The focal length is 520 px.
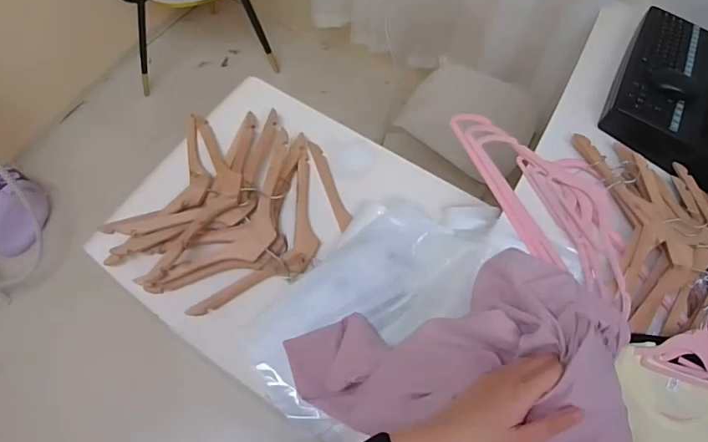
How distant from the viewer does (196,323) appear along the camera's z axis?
31.05 inches

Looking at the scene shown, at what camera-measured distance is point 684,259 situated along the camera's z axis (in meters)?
0.672

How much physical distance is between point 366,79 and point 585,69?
0.852m

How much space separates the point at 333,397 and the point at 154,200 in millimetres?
454

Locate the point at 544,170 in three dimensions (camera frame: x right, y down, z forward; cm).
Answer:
(31.4, -7.5, 80.6)

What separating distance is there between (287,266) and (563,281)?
1.530 feet

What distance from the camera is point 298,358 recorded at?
2.395 ft

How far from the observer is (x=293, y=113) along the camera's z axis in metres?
0.946

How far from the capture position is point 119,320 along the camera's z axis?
1289 millimetres

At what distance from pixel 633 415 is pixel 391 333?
0.390 m

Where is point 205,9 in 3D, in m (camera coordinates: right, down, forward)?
(-0.600, -0.824, 1.861)

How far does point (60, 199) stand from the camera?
1.435m

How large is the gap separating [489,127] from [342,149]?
0.866 ft

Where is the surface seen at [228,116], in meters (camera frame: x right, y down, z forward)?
(-0.246, -0.200, 0.964)

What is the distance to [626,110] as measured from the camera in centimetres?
81.6

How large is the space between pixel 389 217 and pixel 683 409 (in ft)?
1.856

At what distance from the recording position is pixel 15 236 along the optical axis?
126.7cm

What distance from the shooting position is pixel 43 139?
1.496 metres
